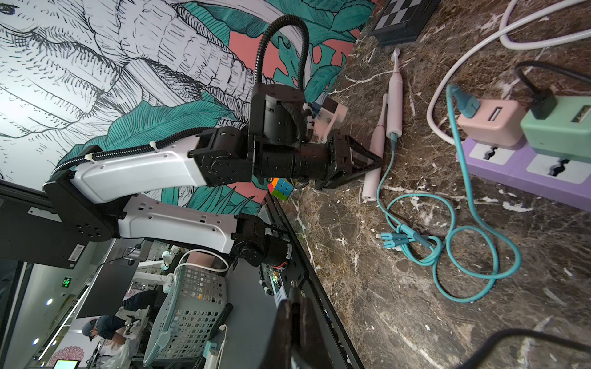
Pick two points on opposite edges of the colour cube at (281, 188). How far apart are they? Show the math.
Physical size ≈ 6.7 cm
Edges: (271, 182), (290, 194)
Apparent size = √((290 - 271)² + (194 - 182)²) = 22 px
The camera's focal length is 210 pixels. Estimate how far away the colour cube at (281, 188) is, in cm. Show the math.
Distance from the camera = focal length × physical size / apparent size = 210 × 6.7 / 22 = 64.0 cm
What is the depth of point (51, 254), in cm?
66.6
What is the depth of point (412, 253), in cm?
27.1
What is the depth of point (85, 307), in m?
0.724
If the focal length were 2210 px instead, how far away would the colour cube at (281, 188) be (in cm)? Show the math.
Distance from the camera = focal length × physical size / apparent size = 2210 × 6.7 / 22 = 673.0 cm
